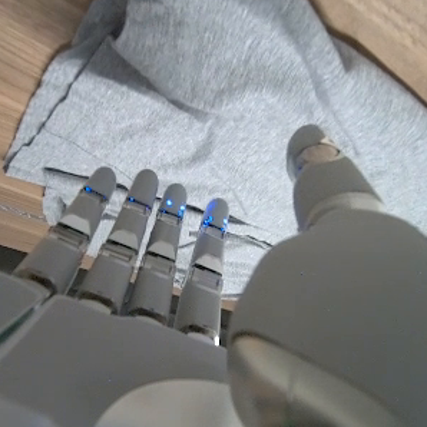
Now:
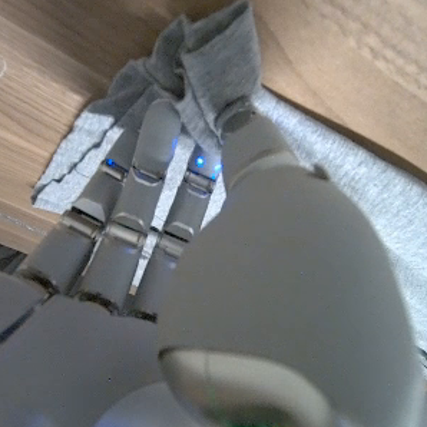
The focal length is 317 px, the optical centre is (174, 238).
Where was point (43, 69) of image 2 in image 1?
[17, 4]
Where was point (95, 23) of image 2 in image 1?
out of view
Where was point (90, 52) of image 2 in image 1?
out of view
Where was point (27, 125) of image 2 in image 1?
[2, 73]
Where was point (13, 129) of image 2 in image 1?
out of view
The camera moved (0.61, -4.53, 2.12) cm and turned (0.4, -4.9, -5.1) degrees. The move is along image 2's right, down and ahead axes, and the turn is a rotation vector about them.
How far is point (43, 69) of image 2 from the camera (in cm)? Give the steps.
Match in image 1: (17, 4)
Lens distortion: small, but non-square pixels can throw off triangulation
Depth by eye ≈ 16.1 cm
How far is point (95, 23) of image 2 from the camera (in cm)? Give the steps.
Match in image 1: out of view, so can't triangulate
Depth by eye ≈ 12.9 cm
